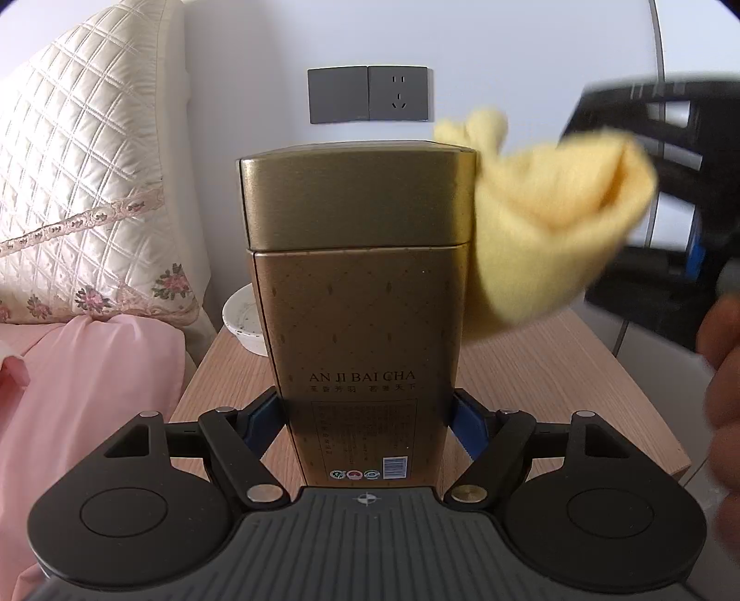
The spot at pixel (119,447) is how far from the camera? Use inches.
2.7in or so.
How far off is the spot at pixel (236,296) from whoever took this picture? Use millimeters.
Its depth is about 349mm.
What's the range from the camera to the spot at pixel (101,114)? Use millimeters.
About 294mm.
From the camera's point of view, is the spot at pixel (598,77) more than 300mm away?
Yes.
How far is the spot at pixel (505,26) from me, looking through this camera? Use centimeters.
Close to 40.4cm.
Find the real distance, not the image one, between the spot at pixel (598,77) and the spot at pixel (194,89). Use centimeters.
Straight line: 71.8cm.
